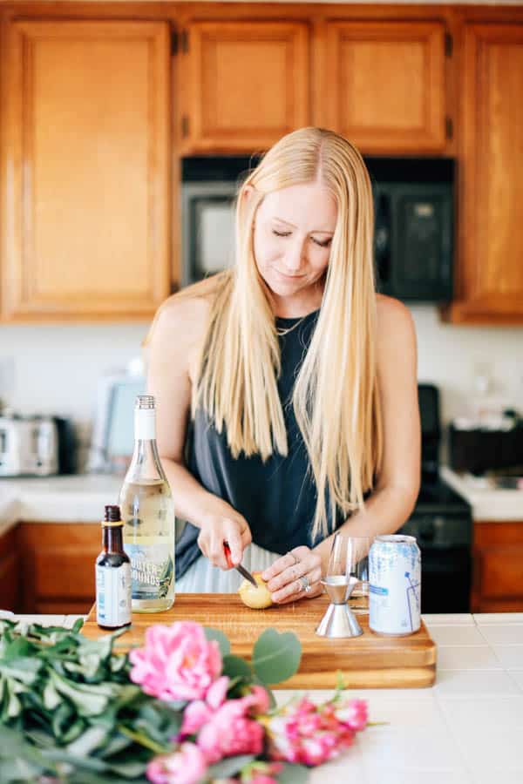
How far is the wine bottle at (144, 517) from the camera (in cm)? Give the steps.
Edge pixels: (149, 395), (148, 613)
True span ≈ 31.2 cm
Span in the image = √((149 − 148)² + (613 − 395)²) = 218 px
Focal length ≈ 890 px
Distance from the camera = focal length × true span ÷ span in the image = 890 × 31.2 ÷ 218 = 127.4 cm
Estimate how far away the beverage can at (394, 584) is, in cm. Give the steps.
Edge pixels: (395, 534), (394, 635)
True span ≈ 13.6 cm
Span in the image = √((395 − 394)² + (635 − 534)²) = 101 px
Distance from the camera = focal length × true span ÷ span in the image = 890 × 13.6 ÷ 101 = 119.8 cm
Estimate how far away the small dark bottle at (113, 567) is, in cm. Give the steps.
Edge pixels: (113, 504), (113, 630)
True span ≈ 16.3 cm
Span in the image = 630 − 504 = 126 px
Distance from the camera = focal length × true span ÷ span in the image = 890 × 16.3 ÷ 126 = 115.1 cm
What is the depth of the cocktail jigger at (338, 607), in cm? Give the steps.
Edge pixels: (339, 575), (339, 638)
True span ≈ 8.6 cm
Span in the image = 638 − 575 = 63 px
Distance from the camera = focal length × true span ÷ span in the image = 890 × 8.6 ÷ 63 = 121.5 cm
